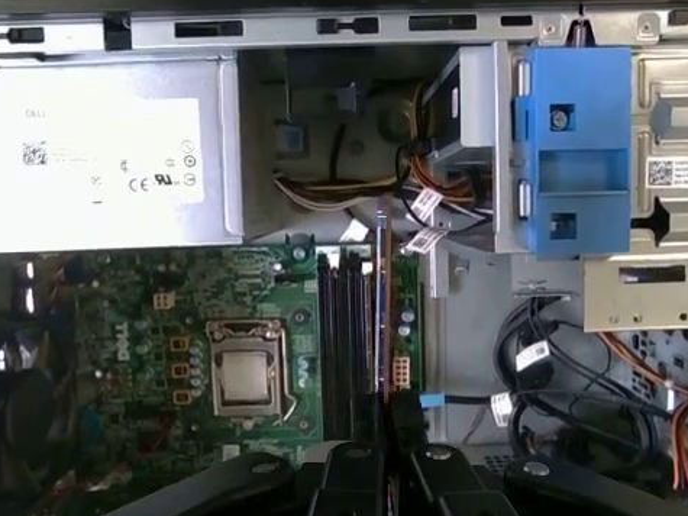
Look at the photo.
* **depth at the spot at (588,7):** 22.6 cm
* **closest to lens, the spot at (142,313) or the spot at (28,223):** The spot at (28,223)
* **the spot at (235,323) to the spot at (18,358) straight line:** 13.7 cm
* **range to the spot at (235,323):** 38.6 cm
